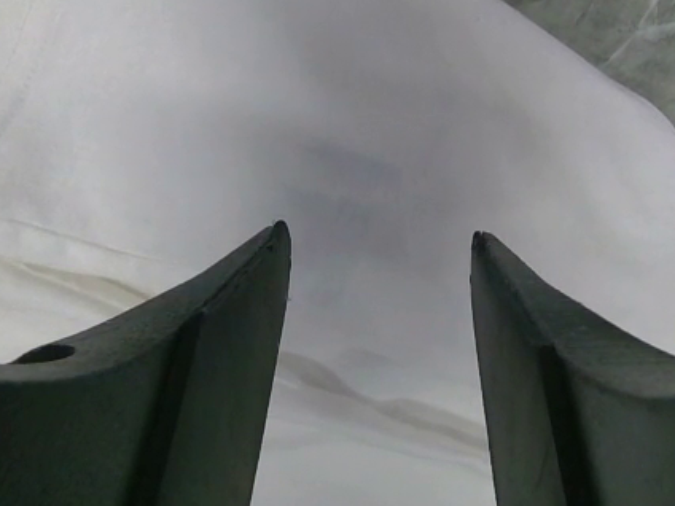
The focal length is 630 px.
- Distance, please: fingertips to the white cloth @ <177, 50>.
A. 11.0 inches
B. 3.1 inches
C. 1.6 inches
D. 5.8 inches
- B. 3.1 inches
